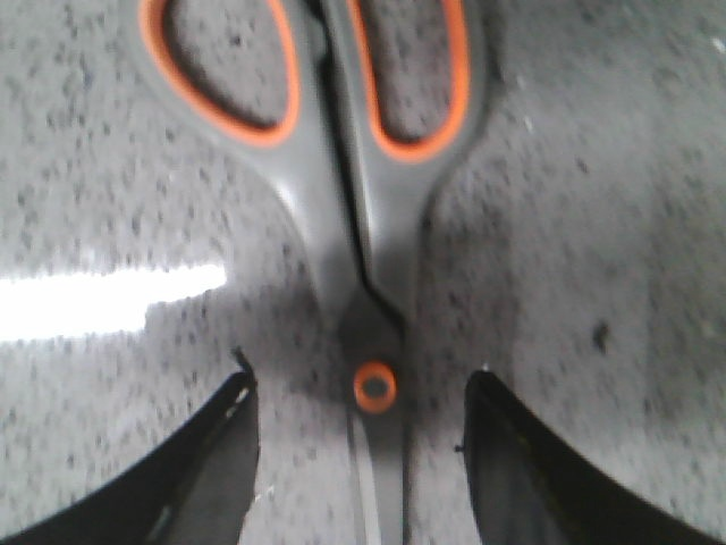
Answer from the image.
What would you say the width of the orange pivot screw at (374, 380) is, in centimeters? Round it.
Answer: 1 cm
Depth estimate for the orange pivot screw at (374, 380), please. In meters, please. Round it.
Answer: 0.14 m
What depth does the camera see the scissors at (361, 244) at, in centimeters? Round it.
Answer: 13 cm
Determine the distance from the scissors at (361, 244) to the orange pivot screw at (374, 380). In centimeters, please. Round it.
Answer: 3 cm
